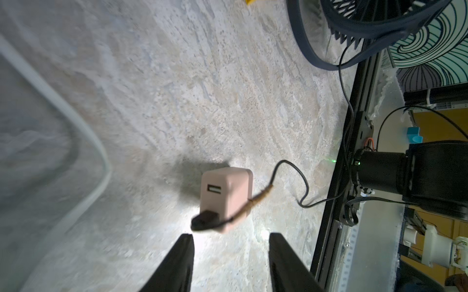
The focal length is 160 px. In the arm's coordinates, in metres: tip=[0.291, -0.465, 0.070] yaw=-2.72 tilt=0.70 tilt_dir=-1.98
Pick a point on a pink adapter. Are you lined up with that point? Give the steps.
Pink adapter: pixel (225, 195)
Going straight down, the gripper lands at: (211, 220)
Error right in the picture ≈ 0.009 m
Error up in the picture ≈ 0.017 m
Picture right, in the arm's axes = (cos(yaw), sin(yaw)) = (cos(-2.72), sin(-2.72)) = (-0.912, -0.409)
Picture up, in the arm's axes = (-sin(yaw), cos(yaw)) = (0.409, -0.912)
Move = error right * picture right + error up * picture up = 0.009 * (-0.912, -0.409) + 0.017 * (0.409, -0.912) = (-0.001, -0.019) m
New position = tip + move = (0.291, -0.465) + (-0.001, -0.019) = (0.290, -0.484) m
Distance to move = sqrt((-0.001)^2 + (-0.019)^2) = 0.019 m
Lined up (within 0.02 m)? 0.019 < 0.02, so yes
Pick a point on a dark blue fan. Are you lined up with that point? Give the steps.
Dark blue fan: pixel (359, 25)
Going straight down, the gripper lands at: (211, 220)
Error right in the picture ≈ 0.157 m
Error up in the picture ≈ 0.169 m
Picture right, in the arm's axes = (cos(yaw), sin(yaw)) = (cos(-2.72), sin(-2.72)) = (-0.912, -0.409)
Picture up, in the arm's axes = (-sin(yaw), cos(yaw)) = (0.409, -0.912)
Move = error right * picture right + error up * picture up = 0.157 * (-0.912, -0.409) + 0.169 * (0.409, -0.912) = (-0.074, -0.218) m
New position = tip + move = (0.291, -0.465) + (-0.074, -0.218) = (0.217, -0.683) m
Distance to move = sqrt((-0.074)^2 + (-0.218)^2) = 0.230 m
Lined up (within 0.02 m)? 0.230 >= 0.02, so no
